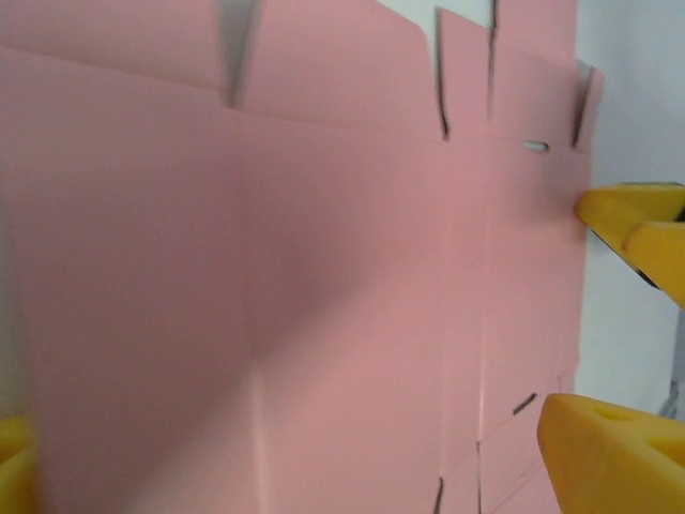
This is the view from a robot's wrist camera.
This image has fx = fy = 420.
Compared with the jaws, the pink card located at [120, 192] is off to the left.
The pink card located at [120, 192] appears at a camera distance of 8.8 cm.
